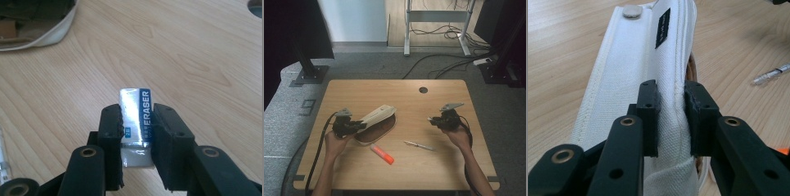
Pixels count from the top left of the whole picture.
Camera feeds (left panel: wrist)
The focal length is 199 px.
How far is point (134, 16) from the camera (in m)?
0.24
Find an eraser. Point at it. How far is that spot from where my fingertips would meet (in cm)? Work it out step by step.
Where the fingertips would meet: at (135, 120), depth ≈ 11.2 cm
Eraser: at (136, 119), depth ≈ 8.9 cm
Forward = object depth - fingertip depth = 8.9 - 11.2 = -2.3 cm
Right of the fingertips ≈ -0.1 cm
Down from the fingertips ≈ -0.2 cm
Distance = √(forward² + right² + down²) = √((-2.3)² + (-0.1)² + (-0.2)²) = 2.3 cm
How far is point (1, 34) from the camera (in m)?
0.23
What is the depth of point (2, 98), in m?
0.20
